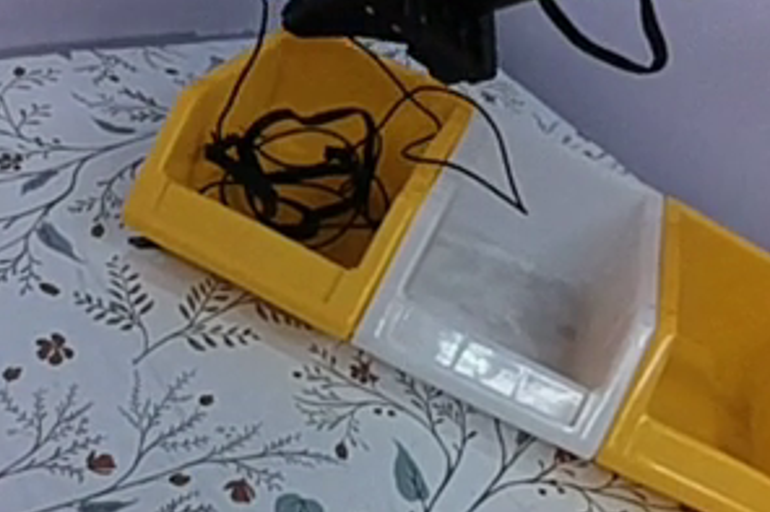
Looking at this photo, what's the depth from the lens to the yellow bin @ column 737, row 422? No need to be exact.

about 50 centimetres

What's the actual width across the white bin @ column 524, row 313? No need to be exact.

about 12 centimetres

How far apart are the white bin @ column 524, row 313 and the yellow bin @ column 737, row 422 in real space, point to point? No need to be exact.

about 14 centimetres

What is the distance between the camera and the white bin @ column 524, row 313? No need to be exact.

about 50 centimetres

